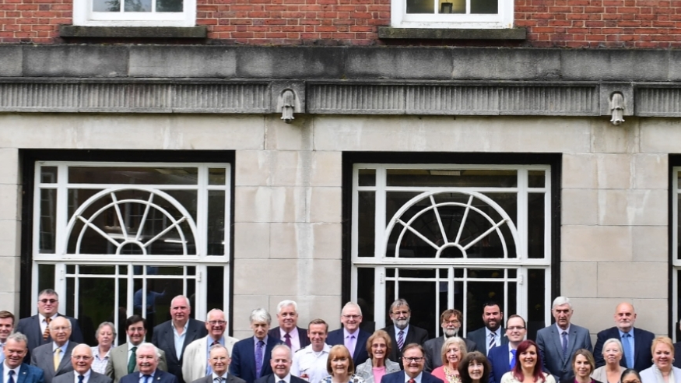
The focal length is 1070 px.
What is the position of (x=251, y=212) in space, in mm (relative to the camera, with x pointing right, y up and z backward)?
(-880, -218, -10950)

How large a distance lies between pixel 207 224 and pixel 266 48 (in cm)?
191

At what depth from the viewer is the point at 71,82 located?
36.5 ft

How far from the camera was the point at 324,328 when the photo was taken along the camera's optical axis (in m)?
9.33

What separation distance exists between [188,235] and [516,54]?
3851mm

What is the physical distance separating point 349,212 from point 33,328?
324 cm

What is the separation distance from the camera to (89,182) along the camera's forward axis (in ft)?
37.7

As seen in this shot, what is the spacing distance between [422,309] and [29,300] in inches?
160

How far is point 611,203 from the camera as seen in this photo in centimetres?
1060

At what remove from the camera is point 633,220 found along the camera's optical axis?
416 inches

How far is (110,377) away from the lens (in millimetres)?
9368

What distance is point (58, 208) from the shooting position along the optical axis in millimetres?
11487

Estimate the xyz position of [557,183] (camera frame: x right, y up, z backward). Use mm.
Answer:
(2236, 85, -10904)

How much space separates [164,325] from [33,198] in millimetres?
2270

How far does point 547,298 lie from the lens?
10810 millimetres

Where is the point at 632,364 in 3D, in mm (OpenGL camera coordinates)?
(2654, -1578, -9541)

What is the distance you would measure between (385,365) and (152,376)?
6.48 feet

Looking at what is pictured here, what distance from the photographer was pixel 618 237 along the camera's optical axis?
34.6 ft
